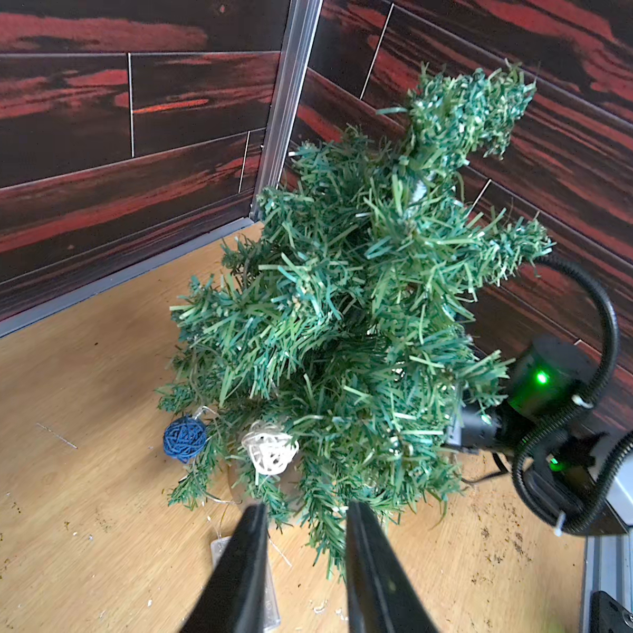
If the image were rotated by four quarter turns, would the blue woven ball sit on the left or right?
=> Left
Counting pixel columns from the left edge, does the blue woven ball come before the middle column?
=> Yes
